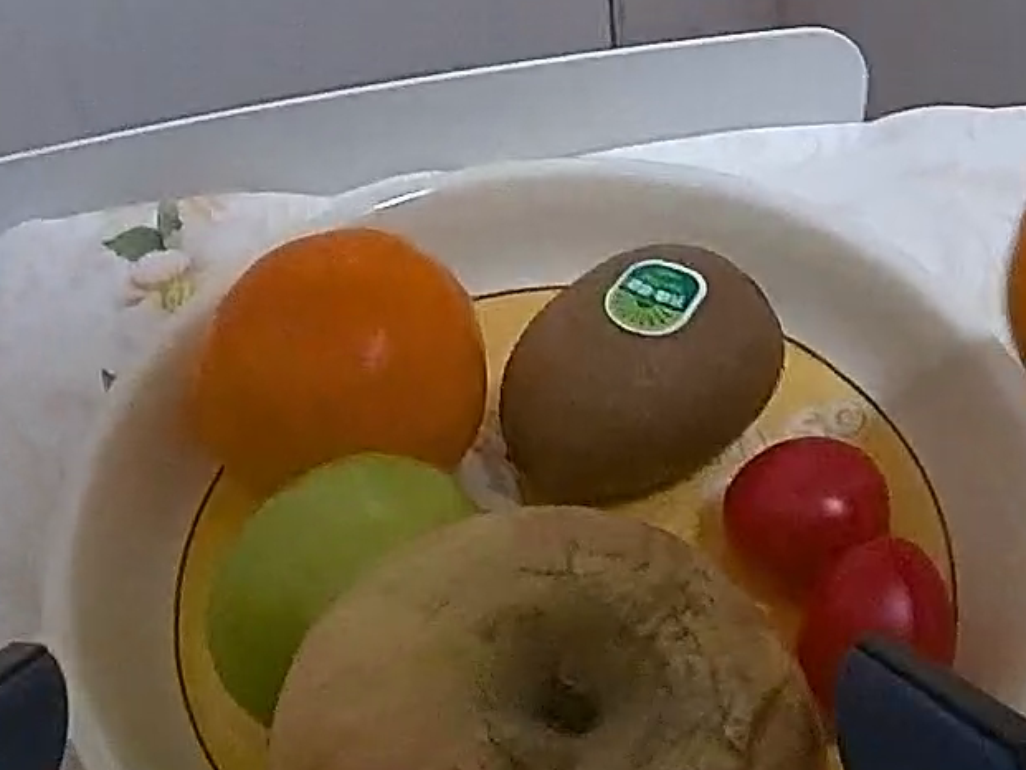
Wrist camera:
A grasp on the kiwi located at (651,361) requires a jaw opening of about 63 millimetres.
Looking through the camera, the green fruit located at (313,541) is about 205 millimetres away.
